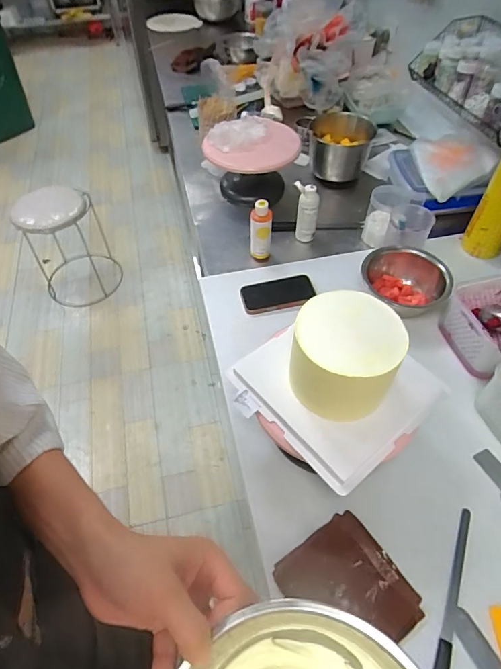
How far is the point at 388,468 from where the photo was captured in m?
0.658

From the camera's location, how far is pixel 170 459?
1.499 m

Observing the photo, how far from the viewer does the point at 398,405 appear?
1.845 feet

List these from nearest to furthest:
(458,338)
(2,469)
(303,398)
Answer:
(2,469) < (303,398) < (458,338)

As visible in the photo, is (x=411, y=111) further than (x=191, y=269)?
No

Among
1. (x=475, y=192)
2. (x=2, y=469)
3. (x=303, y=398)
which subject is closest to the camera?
(x=2, y=469)

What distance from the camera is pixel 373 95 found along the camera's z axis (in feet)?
4.143

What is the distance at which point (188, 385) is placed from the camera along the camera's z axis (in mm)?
1641

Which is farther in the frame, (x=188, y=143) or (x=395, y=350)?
(x=188, y=143)

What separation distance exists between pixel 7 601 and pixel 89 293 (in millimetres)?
1718

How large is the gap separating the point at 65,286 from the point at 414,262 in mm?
1576

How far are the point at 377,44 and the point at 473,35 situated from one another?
1.495 ft

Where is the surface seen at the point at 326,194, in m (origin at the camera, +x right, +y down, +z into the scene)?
(0.203, -0.375, 1.126)

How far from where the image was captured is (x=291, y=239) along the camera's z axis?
101.8cm

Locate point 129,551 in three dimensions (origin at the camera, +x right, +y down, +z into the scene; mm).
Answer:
(-87, 155, 301)

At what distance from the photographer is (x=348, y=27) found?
1.226m

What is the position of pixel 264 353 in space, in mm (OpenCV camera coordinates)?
(20, 28, 615)

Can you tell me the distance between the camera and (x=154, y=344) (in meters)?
1.776

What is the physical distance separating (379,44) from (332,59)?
25.3 cm

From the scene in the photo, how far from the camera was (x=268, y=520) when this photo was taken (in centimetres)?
63.8

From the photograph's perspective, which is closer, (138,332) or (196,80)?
(196,80)

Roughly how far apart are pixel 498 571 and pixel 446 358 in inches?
13.81

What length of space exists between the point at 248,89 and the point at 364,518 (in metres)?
1.348
